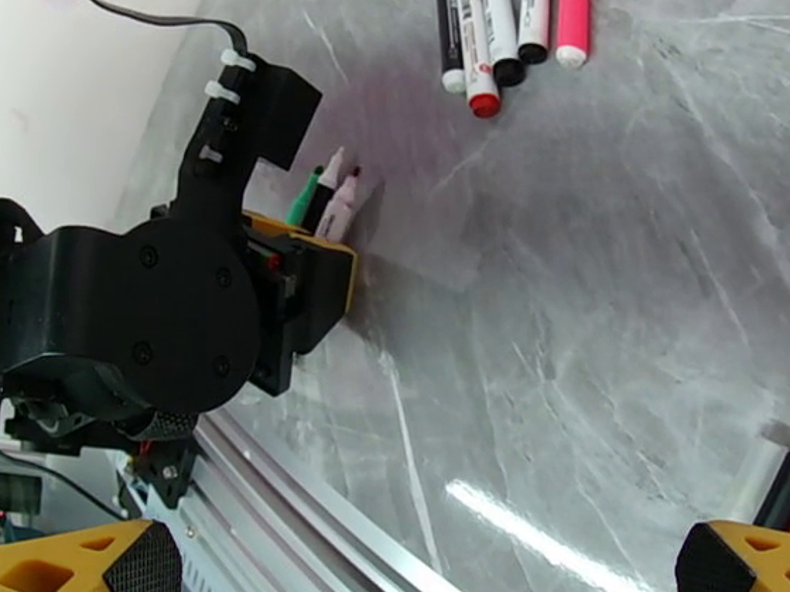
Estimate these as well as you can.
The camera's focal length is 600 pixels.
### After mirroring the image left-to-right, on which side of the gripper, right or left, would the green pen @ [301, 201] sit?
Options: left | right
right

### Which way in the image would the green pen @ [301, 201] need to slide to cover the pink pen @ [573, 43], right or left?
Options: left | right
right

